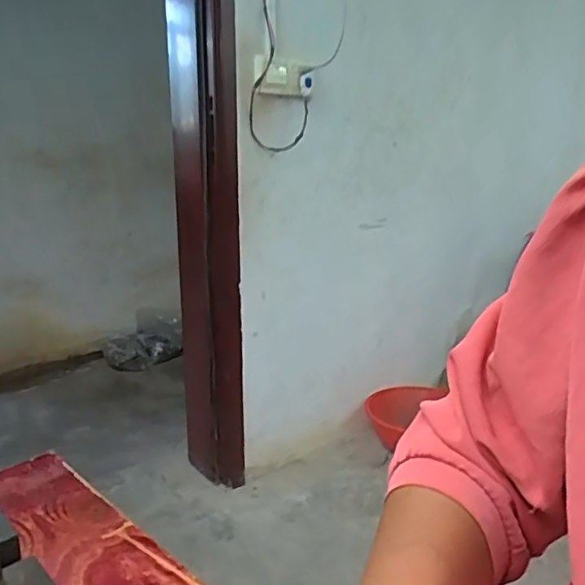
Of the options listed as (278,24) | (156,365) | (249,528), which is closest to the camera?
(278,24)

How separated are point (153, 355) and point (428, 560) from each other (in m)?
2.714

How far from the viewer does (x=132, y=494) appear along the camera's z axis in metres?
1.707

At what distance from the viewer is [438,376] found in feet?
7.208

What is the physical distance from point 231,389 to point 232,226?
20.15 inches

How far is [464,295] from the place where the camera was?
2.229 meters

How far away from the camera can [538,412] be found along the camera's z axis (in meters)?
0.283

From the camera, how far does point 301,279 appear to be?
176.4cm

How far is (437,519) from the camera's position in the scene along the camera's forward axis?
11.29 inches

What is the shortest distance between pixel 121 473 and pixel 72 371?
1.045m

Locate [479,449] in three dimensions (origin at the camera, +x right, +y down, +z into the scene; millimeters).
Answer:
(104, 87, 321)

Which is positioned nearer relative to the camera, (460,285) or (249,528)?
(249,528)

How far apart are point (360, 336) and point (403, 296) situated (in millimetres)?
225

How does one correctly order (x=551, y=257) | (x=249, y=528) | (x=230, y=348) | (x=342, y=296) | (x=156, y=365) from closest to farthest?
(x=551, y=257) < (x=249, y=528) < (x=230, y=348) < (x=342, y=296) < (x=156, y=365)

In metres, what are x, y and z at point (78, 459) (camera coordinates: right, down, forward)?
(-0.711, 0.557, 1.927)

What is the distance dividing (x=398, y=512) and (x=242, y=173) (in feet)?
4.075

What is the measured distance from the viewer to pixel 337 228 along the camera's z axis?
5.972ft

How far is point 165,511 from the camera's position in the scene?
163.2 cm

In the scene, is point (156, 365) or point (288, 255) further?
point (156, 365)

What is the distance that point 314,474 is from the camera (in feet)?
6.117

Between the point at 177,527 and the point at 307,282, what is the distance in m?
0.787

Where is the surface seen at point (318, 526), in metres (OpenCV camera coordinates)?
(0.071, 0.624, 1.544)

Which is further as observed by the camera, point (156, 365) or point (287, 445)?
point (156, 365)
